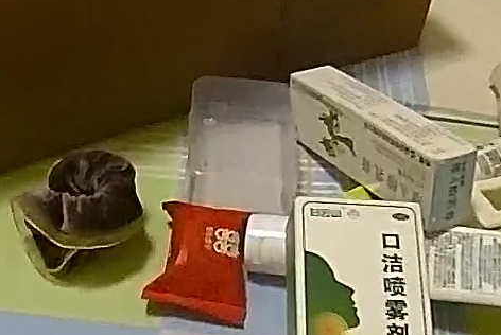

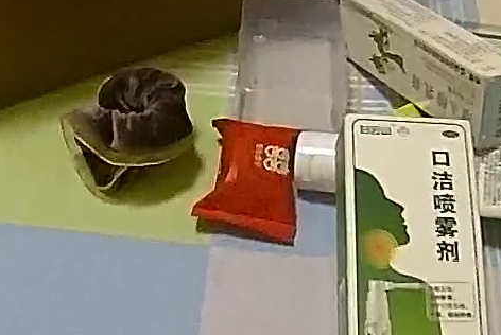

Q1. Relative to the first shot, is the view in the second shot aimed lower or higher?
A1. Lower.

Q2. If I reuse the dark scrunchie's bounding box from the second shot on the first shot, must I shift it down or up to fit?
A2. Down.

